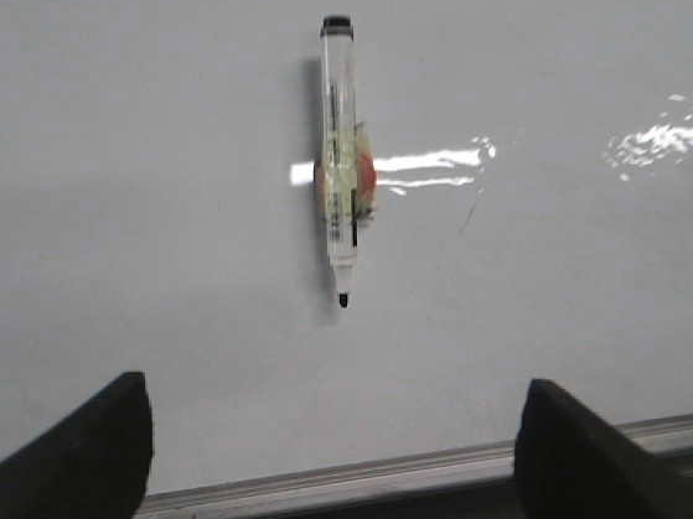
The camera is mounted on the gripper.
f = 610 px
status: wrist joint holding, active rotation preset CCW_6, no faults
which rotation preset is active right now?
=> CCW_6
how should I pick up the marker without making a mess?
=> Grip the barrel, avoid the tip
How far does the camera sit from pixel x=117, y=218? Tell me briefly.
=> Somewhere near 11.4 inches.
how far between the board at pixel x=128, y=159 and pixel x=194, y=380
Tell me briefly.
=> ~4.4 inches
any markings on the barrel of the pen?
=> Dark printed markings
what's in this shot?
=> A marker with a black tip lies against a shiny whitish board, with a small orange and green patch at its middle and two dark gripper fingers at the bottom corners.
